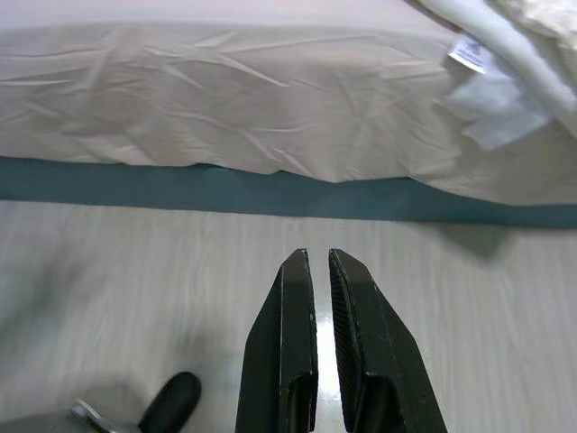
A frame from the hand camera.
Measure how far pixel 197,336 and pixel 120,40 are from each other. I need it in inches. 20.5 inches
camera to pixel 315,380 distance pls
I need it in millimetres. 68 millimetres
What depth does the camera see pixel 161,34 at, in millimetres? 430 millimetres
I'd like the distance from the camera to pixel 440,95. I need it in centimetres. 42.5 centimetres
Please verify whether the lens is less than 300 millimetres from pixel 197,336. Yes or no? No
